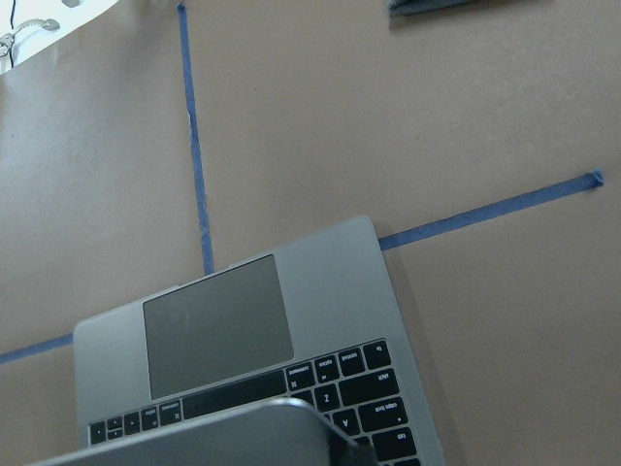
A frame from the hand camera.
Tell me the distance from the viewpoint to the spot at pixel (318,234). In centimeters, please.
35.4 cm
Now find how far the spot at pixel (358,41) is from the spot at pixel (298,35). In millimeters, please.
65 mm
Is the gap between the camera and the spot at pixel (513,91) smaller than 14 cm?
No
